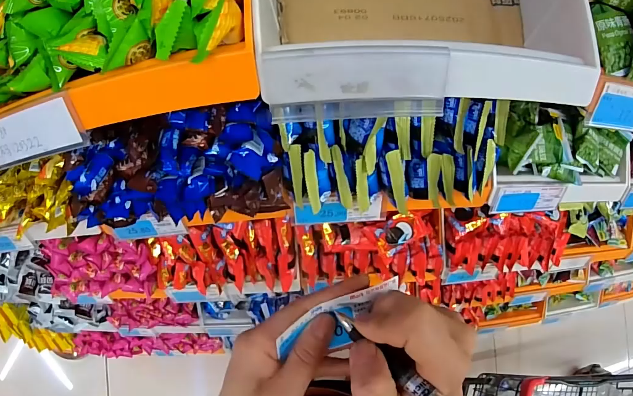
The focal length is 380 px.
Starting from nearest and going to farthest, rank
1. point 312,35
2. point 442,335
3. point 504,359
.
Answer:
point 442,335 → point 312,35 → point 504,359

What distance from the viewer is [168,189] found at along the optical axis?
33.4cm

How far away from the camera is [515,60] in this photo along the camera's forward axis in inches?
7.41

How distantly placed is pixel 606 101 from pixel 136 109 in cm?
30.3

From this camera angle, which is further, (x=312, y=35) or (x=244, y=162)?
(x=244, y=162)

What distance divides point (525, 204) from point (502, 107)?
0.12 m

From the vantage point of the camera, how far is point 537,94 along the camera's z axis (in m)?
0.20

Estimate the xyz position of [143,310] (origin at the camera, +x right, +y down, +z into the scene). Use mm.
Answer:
(-341, 216, 667)

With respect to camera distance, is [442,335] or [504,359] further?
[504,359]

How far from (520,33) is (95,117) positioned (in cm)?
32.5

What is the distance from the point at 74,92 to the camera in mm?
186

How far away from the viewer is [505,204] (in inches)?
14.98

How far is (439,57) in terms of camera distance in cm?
18.9

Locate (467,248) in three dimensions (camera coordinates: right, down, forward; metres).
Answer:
(0.216, 0.069, 0.510)

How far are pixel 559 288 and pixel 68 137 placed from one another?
0.89 m

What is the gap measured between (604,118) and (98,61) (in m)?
0.32

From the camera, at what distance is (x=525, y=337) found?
132.8 cm

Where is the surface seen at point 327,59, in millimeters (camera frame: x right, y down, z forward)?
(6, -73, 192)

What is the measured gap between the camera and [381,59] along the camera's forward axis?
0.19 meters

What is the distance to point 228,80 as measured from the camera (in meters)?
0.20

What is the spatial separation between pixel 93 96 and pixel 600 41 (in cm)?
33.1

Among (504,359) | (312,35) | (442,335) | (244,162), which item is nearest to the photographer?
(442,335)

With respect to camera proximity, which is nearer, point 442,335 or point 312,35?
point 442,335
